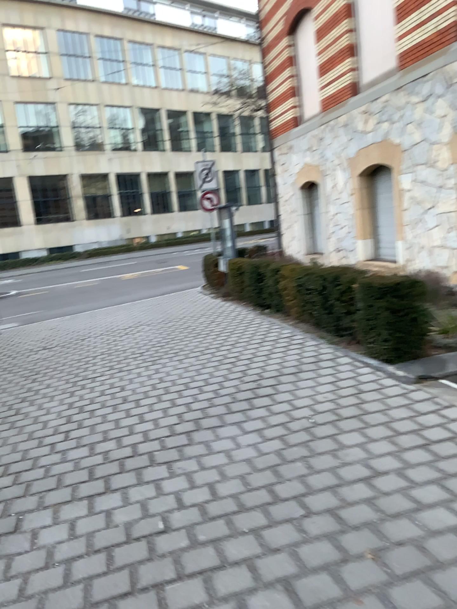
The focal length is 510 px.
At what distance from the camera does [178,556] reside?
7.59 feet

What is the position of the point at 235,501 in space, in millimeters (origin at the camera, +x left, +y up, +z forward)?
(-44, -1096, 2717)

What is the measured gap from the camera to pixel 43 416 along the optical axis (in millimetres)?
4457

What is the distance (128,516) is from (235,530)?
64cm

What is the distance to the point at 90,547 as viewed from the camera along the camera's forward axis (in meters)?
2.49

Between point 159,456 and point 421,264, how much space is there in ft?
10.2

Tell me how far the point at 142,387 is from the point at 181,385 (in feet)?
1.26

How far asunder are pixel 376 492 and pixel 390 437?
67cm

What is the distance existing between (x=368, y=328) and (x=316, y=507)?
95.6 inches

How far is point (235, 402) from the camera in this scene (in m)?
4.24

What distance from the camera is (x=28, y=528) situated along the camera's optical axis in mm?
2756

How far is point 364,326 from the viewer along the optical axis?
186 inches

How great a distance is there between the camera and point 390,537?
2236 millimetres

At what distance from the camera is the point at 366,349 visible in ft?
16.0

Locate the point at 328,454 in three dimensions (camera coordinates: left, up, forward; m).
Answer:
(-0.62, -0.97, 3.12)

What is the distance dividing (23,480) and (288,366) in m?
2.61

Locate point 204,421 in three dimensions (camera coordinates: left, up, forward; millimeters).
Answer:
(176, -956, 3924)

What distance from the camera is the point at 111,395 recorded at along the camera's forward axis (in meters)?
4.80
